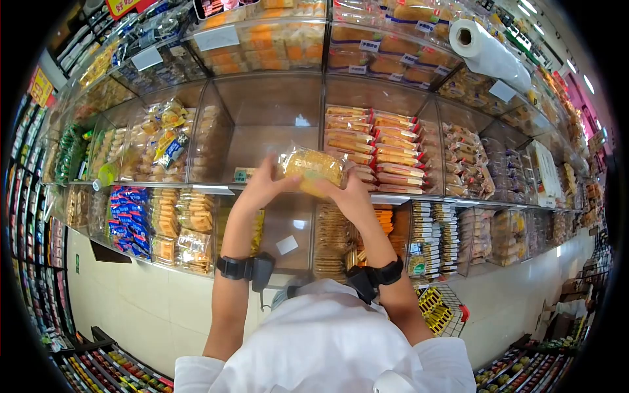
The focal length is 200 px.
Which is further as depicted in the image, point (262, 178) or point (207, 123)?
point (207, 123)

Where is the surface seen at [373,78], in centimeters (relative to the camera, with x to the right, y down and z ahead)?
(15.3, -31.3, 43.0)

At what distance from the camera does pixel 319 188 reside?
32.7 centimetres

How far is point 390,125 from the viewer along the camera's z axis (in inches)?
20.38

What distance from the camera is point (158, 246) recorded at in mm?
546

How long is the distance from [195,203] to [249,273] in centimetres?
36.0

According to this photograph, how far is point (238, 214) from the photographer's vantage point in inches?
11.80

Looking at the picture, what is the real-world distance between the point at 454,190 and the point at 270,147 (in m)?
0.545

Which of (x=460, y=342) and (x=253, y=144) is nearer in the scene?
(x=460, y=342)

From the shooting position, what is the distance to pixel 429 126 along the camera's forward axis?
51.7cm

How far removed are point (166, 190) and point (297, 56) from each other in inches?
22.63

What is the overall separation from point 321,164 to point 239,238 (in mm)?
178

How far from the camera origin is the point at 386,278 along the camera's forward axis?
30.4 cm

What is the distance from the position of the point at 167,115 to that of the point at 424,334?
2.760 feet

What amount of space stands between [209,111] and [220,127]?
6.2 cm

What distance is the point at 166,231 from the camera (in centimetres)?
54.5

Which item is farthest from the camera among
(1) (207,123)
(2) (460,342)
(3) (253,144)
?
(3) (253,144)

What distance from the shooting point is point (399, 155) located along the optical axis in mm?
496

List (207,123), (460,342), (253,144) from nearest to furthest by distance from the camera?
(460,342)
(207,123)
(253,144)

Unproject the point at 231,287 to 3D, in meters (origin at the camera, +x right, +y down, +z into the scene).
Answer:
(-0.133, 0.140, 0.287)

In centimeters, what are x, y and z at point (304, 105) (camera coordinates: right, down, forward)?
(-3.3, -34.5, 67.4)

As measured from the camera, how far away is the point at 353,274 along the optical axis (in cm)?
32.4
